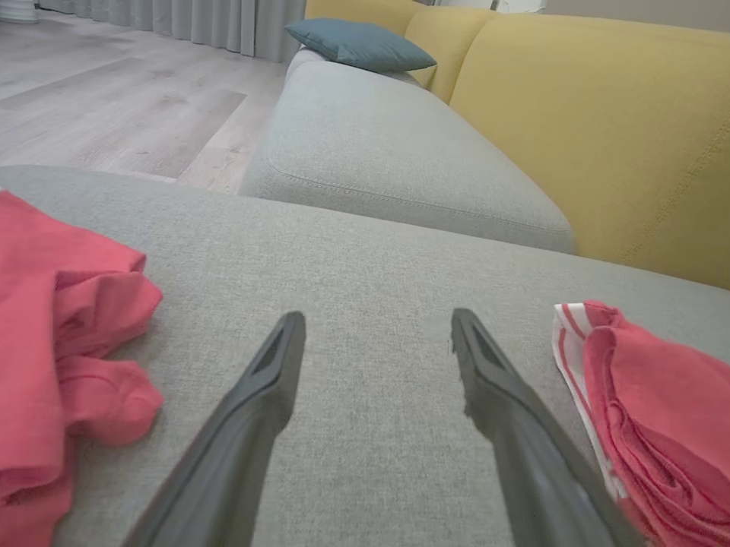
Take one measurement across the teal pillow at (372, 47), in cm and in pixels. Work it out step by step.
Actual span ≈ 64.6 cm
Edge pixels: (288, 25), (436, 64)
Apparent span = √((436 − 288)² + (64 − 25)²) = 153 px
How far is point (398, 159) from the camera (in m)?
0.588
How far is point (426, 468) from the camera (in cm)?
16.6
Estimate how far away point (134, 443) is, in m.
0.144
